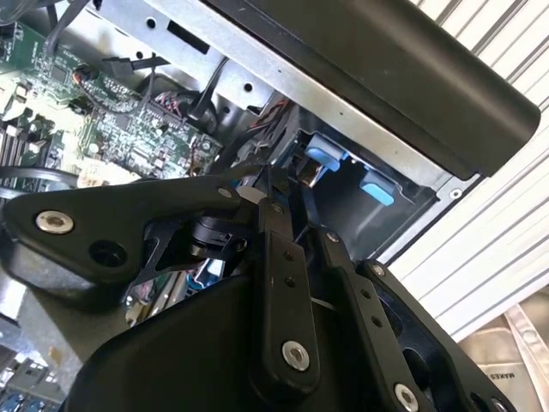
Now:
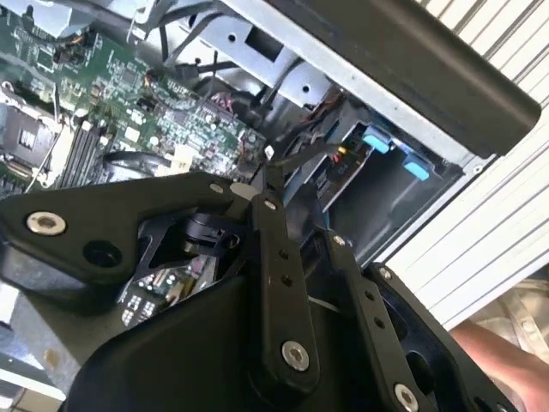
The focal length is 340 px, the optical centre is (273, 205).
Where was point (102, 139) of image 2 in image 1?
[31, 146]
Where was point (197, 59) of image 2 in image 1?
[138, 53]
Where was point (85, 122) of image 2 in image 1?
[9, 126]
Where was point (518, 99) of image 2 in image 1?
[509, 100]
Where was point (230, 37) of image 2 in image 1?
[149, 22]
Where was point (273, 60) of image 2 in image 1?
[204, 52]
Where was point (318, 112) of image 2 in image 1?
[269, 116]
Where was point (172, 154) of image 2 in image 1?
[116, 163]
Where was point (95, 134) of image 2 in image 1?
[25, 140]
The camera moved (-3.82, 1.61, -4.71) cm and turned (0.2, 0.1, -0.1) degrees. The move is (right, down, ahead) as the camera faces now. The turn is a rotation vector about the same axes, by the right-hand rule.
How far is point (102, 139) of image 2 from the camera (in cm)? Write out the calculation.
Same point in image 1: (31, 146)
Lens distortion: small
With the camera's turn undone = (31, 146) rotated by (-0.2, -0.1, 0.1) degrees = (30, 147)
Shift in x = 30 − 102 = -72 px
Pixels from centre = 30 − 273 = -243 px
Depth = (focal length × move right − pixels from centre × move ahead) ÷ shift = (340 × (-3.82) − (-243) × (-4.71)) ÷ (-72) = (-1298.8 − 1144.53) ÷ (-72) = -2443.33 ÷ (-72) = 33.9 cm
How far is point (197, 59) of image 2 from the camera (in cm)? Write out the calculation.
Same point in image 1: (138, 53)
Lens distortion: small
With the camera's turn undone = (138, 53) rotated by (-0.2, -0.1, 0.1) degrees = (138, 54)
Shift in x = 138 − 197 = -59 px
Pixels from centre = 138 − 273 = -135 px
Depth = (focal length × move right − pixels from centre × move ahead) ÷ shift = (340 × (-3.82) − (-135) × (-4.71)) ÷ (-59) = (-1298.8 − 635.85) ÷ (-59) = -1934.65 ÷ (-59) = 32.8 cm
